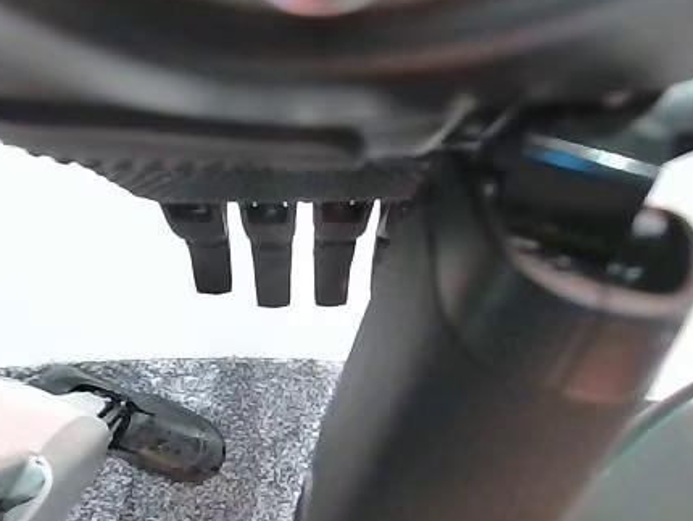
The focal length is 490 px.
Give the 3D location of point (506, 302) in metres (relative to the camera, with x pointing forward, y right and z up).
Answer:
(0.052, 0.016, -0.005)

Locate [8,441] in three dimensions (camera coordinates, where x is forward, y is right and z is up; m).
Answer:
(0.191, -0.146, -0.078)

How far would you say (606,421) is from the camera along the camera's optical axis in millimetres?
54

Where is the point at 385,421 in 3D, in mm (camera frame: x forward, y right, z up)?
(59, 5, -20)

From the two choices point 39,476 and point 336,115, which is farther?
point 39,476

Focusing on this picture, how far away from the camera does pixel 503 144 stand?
6.0cm

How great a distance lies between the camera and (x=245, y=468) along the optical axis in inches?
18.61

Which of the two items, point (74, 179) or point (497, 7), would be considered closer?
point (497, 7)

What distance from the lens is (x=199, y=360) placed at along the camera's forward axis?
48.6 cm

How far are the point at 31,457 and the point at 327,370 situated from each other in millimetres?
355

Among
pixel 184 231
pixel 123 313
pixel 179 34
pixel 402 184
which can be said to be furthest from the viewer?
pixel 123 313

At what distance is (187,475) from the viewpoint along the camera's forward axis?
17.38 inches

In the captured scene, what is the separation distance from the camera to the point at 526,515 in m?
0.06

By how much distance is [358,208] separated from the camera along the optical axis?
13.4 cm

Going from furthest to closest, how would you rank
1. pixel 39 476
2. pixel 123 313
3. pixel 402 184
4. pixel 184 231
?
pixel 123 313 > pixel 39 476 > pixel 184 231 > pixel 402 184

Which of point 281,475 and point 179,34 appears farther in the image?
point 281,475

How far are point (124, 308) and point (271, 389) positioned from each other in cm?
17.3

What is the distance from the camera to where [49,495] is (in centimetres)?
19.5

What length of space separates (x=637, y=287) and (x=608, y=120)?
1.9cm

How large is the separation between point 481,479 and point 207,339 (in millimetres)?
471

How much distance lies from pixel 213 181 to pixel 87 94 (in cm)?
3.1

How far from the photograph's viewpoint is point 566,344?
0.05 m

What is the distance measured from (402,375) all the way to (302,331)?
47.8cm
